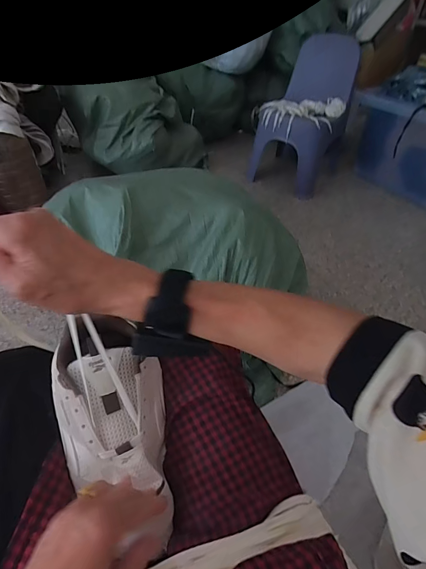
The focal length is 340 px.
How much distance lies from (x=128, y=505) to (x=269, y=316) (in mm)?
189

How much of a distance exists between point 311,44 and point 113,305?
173.7 centimetres

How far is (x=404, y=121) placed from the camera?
4.667ft

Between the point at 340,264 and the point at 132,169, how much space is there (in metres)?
0.93

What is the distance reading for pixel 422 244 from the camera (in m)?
1.21

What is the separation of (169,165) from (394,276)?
1078mm

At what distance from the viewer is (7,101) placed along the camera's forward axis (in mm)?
1122

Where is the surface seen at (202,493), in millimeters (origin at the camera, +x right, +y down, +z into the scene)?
(-11, 215, 349)

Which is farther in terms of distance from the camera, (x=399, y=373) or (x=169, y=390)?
(x=169, y=390)

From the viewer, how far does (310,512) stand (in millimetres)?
362

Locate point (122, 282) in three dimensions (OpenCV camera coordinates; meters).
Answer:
(-0.070, -0.002, 0.262)

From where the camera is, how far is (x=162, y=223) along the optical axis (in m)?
0.88

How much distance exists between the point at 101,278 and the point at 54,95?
141.8cm

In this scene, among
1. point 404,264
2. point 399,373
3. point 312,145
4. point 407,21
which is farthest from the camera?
point 407,21

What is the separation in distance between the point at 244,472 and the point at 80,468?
0.549 ft

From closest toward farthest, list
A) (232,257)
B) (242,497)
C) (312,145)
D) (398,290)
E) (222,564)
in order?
(222,564), (242,497), (232,257), (398,290), (312,145)

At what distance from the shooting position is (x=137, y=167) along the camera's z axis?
143.8 centimetres

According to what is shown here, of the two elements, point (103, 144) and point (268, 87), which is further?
point (268, 87)

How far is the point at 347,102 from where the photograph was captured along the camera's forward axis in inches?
57.59

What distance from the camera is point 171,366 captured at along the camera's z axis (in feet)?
1.32

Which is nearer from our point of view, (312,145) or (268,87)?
(312,145)

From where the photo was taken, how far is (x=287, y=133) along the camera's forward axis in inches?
57.45

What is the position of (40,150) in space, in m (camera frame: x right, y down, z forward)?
(-0.672, -0.524, 1.319)
